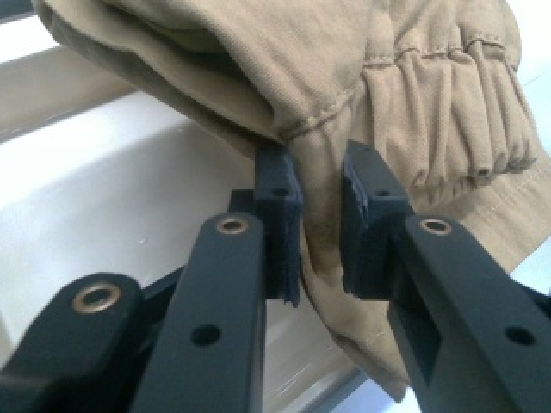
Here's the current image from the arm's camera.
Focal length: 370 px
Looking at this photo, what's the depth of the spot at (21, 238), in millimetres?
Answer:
232 millimetres.
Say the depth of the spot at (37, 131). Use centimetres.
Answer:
26.6 centimetres.
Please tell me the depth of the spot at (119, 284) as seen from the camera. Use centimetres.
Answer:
6.5 centimetres.
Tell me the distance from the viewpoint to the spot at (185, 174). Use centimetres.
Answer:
26.7 centimetres.
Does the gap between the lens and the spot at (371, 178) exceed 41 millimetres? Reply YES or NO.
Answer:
YES.
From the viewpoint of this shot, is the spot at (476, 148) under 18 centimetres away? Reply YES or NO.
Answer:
YES.
